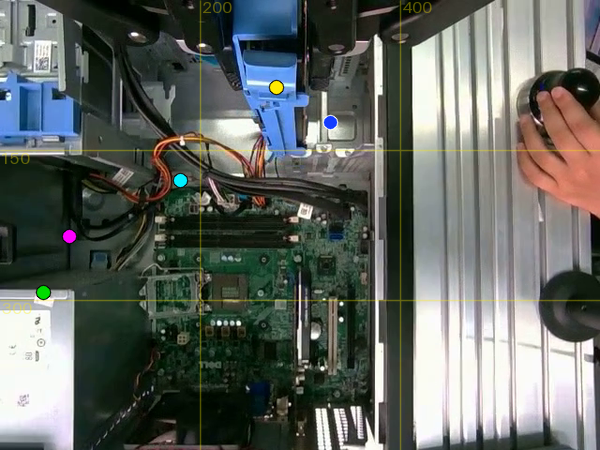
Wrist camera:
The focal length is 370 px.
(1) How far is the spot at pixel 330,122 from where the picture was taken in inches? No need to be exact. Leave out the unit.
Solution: 17
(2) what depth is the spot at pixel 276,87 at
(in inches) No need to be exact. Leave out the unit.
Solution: 5
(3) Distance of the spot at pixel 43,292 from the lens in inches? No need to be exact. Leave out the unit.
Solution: 11
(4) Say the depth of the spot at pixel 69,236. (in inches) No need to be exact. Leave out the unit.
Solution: 17
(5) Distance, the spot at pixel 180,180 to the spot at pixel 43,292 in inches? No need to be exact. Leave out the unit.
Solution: 7
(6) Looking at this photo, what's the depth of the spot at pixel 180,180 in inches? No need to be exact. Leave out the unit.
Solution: 17
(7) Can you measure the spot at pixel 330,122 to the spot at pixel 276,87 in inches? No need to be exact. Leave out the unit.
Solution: 13
